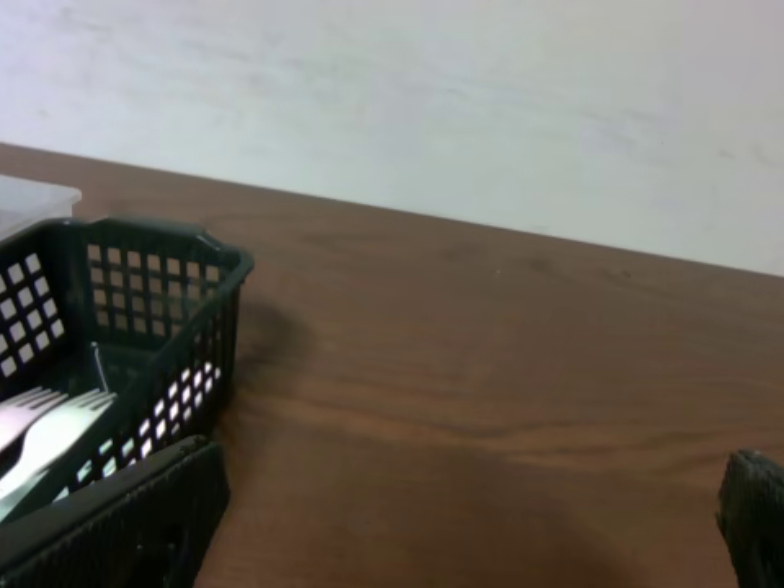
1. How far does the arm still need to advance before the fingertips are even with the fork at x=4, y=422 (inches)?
Looks like 5.7 in.
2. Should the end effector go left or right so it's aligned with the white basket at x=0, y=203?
Confirmed: left.
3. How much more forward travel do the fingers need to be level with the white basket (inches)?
9.7 in.
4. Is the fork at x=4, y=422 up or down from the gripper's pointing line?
Move the gripper down.
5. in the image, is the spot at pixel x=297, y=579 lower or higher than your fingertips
The spot at pixel x=297, y=579 is lower in the image.
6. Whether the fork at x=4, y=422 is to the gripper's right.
No
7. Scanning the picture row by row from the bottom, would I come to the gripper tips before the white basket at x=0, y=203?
Yes.
